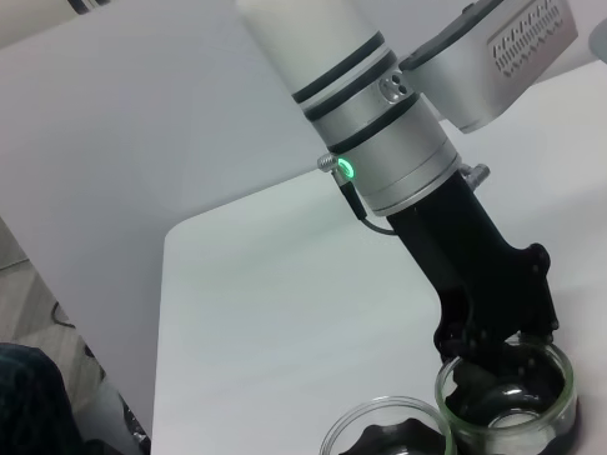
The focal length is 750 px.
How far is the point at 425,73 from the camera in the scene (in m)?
0.379

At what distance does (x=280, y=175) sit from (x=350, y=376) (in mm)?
331

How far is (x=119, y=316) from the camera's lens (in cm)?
89.7

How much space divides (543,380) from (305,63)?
0.228 metres

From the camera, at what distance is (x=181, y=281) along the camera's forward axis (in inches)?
28.74

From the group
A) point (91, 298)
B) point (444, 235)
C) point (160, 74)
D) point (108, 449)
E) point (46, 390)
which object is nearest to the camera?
point (444, 235)

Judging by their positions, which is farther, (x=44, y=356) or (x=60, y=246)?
(x=44, y=356)

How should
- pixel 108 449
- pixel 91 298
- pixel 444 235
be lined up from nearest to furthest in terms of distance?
pixel 444 235
pixel 91 298
pixel 108 449

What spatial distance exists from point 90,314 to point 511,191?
508 millimetres

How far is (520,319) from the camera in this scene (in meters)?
0.445

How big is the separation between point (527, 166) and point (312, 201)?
209 mm

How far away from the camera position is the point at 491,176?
685mm

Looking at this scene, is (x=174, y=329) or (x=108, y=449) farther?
(x=108, y=449)

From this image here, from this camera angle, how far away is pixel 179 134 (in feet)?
2.568

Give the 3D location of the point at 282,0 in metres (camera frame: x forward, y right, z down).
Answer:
(0.385, -0.011, -0.115)

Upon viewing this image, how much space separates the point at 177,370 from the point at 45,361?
0.807 metres

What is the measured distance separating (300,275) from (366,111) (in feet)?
0.947

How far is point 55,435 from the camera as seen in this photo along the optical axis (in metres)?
1.344

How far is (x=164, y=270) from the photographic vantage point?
760 mm

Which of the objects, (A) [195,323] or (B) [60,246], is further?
(B) [60,246]

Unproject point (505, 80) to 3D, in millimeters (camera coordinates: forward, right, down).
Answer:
(376, 99, -72)

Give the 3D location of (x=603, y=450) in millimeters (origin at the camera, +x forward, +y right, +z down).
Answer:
(424, 165, 123)

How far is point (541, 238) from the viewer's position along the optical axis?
0.590 m
